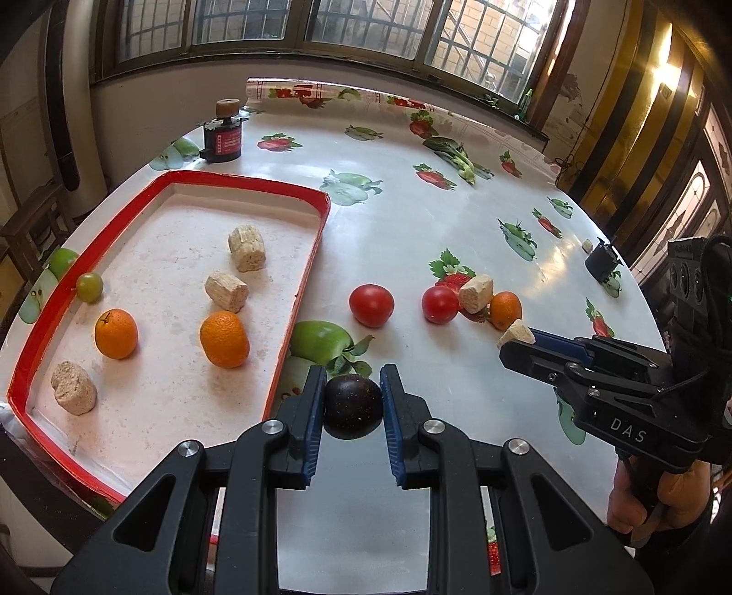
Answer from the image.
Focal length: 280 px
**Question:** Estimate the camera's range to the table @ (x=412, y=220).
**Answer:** approx. 32.9 cm

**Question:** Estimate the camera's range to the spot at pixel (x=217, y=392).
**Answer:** approx. 15.8 cm

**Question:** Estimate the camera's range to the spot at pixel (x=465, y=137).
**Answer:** approx. 59.1 cm

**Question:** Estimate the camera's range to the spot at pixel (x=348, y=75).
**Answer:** approx. 102.4 cm

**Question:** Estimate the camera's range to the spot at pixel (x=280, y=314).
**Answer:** approx. 20.6 cm

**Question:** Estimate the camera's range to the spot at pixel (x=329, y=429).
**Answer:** approx. 10.5 cm

